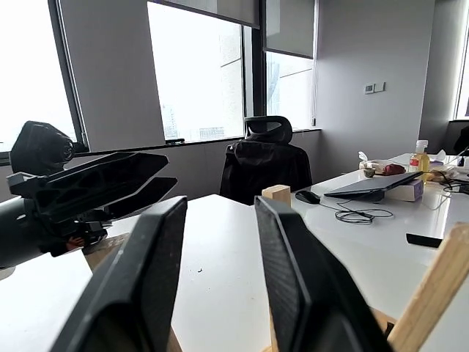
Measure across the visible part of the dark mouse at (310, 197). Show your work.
True size ~ 9.0 cm
Opposite edges: (296, 193), (319, 200)
Size in pixels = sqrt((319 - 296)**2 + (200 - 193)**2) = 24 px
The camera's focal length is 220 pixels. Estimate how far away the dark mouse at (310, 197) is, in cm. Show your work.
Depth = focal length * true size / size in pixels = 220 * 9.0 / 24 = 82.5 cm
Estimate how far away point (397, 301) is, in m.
0.35
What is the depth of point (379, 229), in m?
0.56
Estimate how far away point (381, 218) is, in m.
0.61
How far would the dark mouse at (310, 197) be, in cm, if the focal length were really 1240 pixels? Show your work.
Depth = focal length * true size / size in pixels = 1240 * 9.0 / 24 = 465.0 cm
